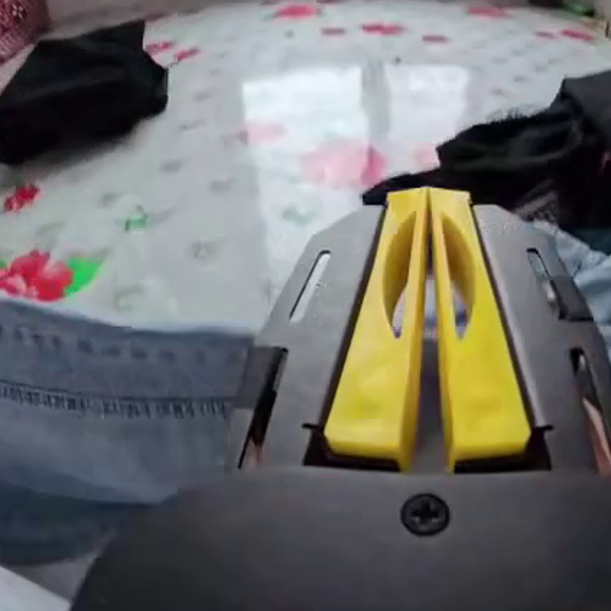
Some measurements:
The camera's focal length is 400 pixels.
**Question:** What's the z-distance of point (188, 289) from the camera in inches? A rough figure will do. Format: JSON
**Answer:** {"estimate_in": 19}

**Question:** What's the distance from my viewpoint to point (109, 220) in inches? A rough figure will do. Format: JSON
**Answer:** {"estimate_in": 22}

**Question:** Give me the depth of point (487, 143). Measure in inches. A rough figure will do. Format: JSON
**Answer:** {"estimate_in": 20}

**Question:** Distance, point (483, 504) to point (236, 72) in inches? A rough figure will do. Format: JSON
**Answer:** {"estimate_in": 39}

**Question:** how far away is point (236, 72) from the camera in this shot
Measure in inches. A rough figure will do. Format: JSON
**Answer:** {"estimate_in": 34}

**Question:** I'd like to know which is nearer the camera: point (483, 504) or point (71, 148). Format: JSON
**Answer:** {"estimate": "point (483, 504)"}

**Question:** I need to know if point (67, 116) is closer than 56 inches to the camera. Format: JSON
**Answer:** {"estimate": true}

